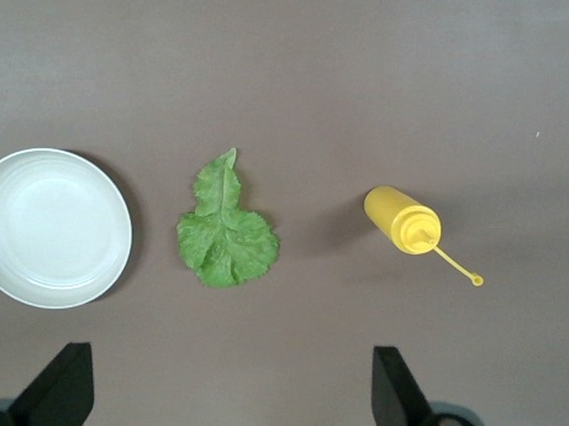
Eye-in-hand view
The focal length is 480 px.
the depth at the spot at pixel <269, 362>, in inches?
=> 25.0 inches
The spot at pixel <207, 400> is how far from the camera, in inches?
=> 25.3 inches
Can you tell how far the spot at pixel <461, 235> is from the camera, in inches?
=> 23.7 inches
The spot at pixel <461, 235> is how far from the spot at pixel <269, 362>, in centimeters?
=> 29.3 centimeters
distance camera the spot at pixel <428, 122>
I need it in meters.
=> 0.571 meters
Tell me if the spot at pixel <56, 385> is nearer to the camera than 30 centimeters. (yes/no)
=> yes
